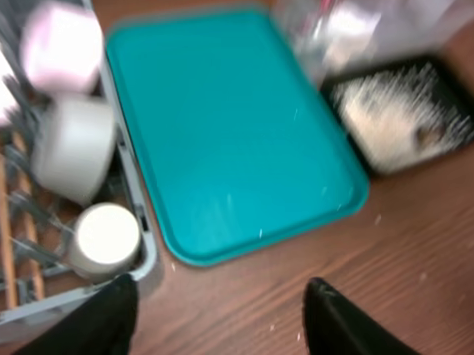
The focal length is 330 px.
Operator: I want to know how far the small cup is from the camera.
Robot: In camera coordinates, the small cup has a depth of 0.300 metres.
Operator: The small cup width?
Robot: The width across the small cup works out to 0.063 metres.
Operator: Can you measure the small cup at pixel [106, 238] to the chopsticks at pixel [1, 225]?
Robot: Taking depth into account, the small cup and the chopsticks are 0.162 metres apart.
